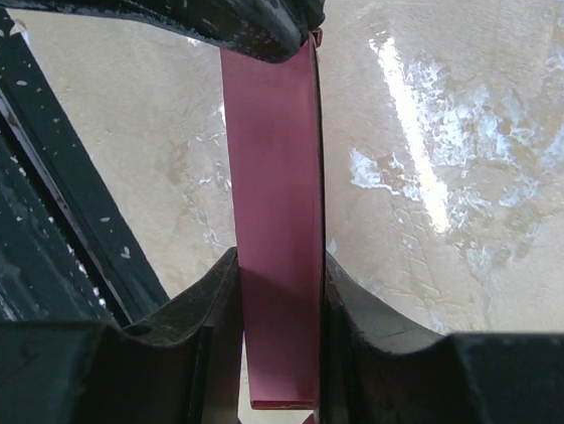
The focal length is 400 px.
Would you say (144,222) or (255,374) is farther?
(144,222)

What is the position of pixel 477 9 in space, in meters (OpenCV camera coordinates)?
(0.091, -0.095, 0.182)

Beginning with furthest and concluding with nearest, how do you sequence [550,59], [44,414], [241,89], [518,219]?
[518,219] > [550,59] > [241,89] > [44,414]

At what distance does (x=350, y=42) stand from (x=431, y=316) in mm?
163

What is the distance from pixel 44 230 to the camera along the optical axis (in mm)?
240

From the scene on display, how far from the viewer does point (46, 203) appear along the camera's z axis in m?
0.237

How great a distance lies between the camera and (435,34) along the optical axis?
7.35 inches

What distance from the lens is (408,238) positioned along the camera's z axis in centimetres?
22.3

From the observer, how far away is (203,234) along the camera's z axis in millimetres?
235

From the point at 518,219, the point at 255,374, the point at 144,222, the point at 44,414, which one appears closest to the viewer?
the point at 44,414

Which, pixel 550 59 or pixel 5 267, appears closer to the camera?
pixel 550 59

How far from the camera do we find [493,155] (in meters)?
0.203

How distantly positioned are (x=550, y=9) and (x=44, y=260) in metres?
0.307

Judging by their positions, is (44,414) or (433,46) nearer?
(44,414)

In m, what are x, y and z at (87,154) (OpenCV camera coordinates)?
(-0.116, -0.034, 0.235)

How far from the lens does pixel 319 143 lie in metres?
0.107

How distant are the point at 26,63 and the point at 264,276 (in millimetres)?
196

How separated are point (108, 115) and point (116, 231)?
0.073m

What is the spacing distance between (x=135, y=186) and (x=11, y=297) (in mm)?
119

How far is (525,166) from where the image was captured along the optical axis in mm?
203

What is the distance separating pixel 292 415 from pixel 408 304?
117 millimetres

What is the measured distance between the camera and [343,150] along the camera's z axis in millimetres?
210

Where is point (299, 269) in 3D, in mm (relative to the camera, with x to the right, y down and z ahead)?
(5, 17, 120)
